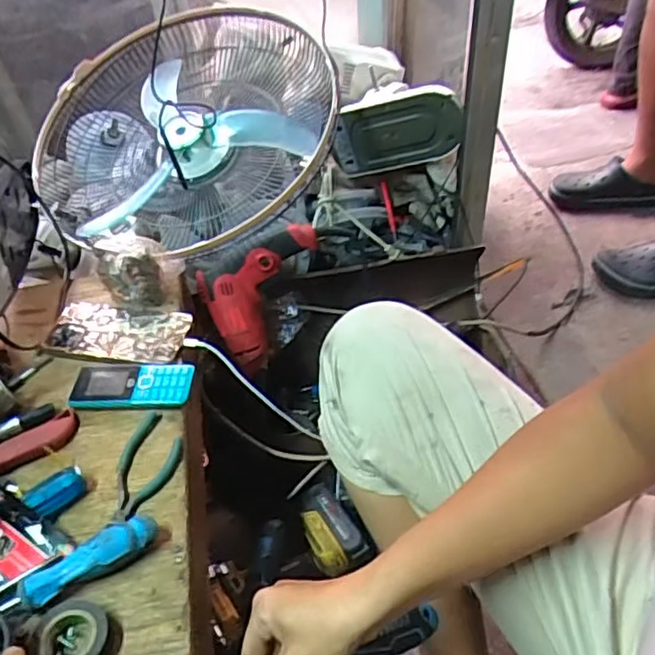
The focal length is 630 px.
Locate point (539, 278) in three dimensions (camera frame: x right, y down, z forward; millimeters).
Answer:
(421, -97, 1244)

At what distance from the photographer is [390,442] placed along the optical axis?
52.1 cm

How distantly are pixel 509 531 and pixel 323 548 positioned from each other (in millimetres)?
405

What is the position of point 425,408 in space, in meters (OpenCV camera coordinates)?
(0.081, 0.067, 0.520)

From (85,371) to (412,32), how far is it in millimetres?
837

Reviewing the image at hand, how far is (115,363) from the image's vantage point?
68.8 cm

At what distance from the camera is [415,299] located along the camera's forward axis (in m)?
0.983

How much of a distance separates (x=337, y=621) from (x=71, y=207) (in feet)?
2.664

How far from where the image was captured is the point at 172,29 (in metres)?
0.967

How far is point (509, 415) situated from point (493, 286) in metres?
0.525

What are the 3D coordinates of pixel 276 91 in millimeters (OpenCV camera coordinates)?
(-86, -395, 1051)

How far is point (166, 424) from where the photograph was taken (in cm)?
63.6

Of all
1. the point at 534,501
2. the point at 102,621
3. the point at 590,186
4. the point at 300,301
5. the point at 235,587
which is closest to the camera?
the point at 534,501

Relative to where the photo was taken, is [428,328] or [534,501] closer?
[534,501]

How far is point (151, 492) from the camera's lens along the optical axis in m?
0.576

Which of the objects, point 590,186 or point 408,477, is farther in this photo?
point 590,186

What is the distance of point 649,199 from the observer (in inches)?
54.65

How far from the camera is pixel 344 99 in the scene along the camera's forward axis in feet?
3.387

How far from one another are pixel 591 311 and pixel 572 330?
0.273 feet

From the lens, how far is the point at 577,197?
1418mm

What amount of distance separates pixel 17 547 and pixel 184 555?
0.460 feet

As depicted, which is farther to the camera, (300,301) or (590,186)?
(590,186)

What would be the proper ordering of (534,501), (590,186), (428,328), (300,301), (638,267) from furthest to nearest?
(590,186) → (638,267) → (300,301) → (428,328) → (534,501)
